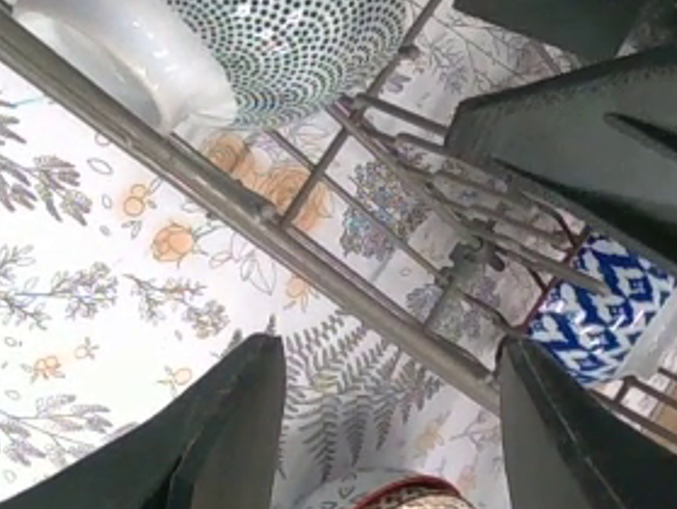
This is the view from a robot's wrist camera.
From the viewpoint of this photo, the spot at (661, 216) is 21.0 centimetres away.
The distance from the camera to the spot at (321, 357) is 48.2 centimetres.
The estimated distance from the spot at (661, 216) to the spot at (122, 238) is 24.2 centimetres.
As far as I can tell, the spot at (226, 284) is 43.1 centimetres from the camera.
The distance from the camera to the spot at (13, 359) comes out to 38.2 centimetres.
